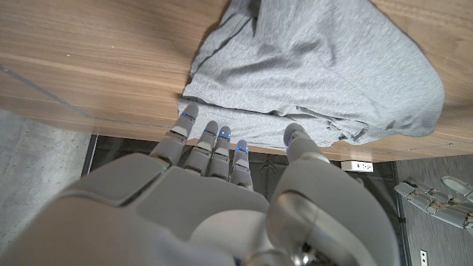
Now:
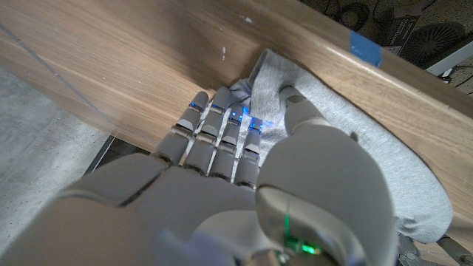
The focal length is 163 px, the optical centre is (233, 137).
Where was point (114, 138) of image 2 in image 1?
[97, 136]
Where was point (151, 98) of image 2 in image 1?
[130, 66]
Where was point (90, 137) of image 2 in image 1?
[70, 142]
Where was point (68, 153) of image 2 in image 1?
[53, 164]
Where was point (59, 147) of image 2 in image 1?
[41, 160]
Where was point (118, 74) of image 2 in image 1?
[85, 44]
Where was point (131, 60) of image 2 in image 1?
[97, 18]
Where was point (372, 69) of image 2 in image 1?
out of view
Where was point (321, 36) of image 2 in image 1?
out of view
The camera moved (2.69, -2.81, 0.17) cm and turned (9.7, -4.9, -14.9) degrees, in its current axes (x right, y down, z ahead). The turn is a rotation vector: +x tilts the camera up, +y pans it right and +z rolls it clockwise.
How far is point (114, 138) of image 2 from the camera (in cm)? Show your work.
In image 1: (97, 136)
Lens distortion: small
Without the rotation = (97, 136) rotated by (-9.7, 4.9, 14.9) degrees = (120, 132)
Shift in x = 120 - 114 = 6 px, too small to triangulate
Depth: about 73.5 cm
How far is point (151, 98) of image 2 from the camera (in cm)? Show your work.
In image 1: (130, 66)
Lens distortion: small, but non-square pixels can throw off triangulation
Depth: about 25.9 cm
